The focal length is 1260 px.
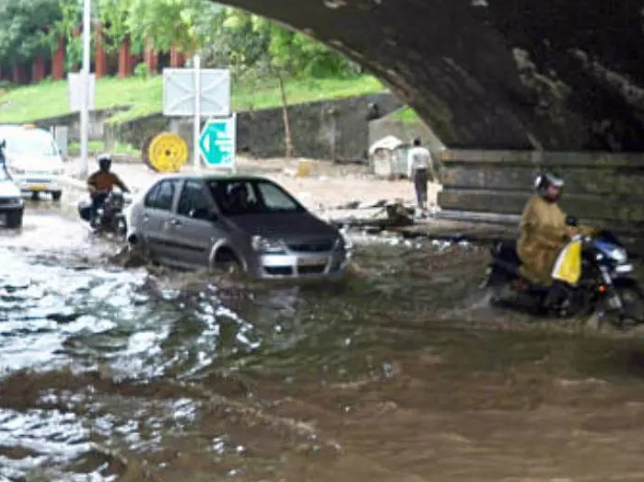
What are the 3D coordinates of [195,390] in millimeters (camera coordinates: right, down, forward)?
(-1000, 1191, 10168)

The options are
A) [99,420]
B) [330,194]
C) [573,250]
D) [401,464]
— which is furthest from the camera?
[330,194]

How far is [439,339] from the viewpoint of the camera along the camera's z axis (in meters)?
12.6

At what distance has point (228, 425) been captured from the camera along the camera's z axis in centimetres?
884

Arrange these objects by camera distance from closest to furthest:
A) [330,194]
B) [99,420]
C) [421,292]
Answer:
[99,420], [421,292], [330,194]

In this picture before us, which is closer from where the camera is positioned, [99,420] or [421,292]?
[99,420]

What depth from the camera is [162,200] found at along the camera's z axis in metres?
18.5

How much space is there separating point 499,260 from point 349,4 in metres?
8.99

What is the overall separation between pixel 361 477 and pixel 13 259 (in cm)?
1406

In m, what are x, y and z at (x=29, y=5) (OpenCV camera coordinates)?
(-16.20, -13.10, 71.73)

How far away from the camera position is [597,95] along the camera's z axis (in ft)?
67.5

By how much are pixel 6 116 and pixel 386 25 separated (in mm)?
49447

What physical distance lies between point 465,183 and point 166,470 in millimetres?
18454

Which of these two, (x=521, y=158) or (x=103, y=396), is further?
(x=521, y=158)

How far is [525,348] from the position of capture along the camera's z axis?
39.1 ft

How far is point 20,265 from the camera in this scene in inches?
775

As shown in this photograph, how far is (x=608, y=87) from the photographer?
20.1 metres

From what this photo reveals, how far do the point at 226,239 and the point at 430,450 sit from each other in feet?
29.5

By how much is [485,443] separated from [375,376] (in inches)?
103

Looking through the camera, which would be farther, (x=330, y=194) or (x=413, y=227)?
(x=330, y=194)

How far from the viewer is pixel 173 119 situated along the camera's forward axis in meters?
48.1

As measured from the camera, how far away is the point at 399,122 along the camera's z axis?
42.8m

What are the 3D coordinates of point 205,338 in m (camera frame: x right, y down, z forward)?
(-1.16, 0.97, 12.78)
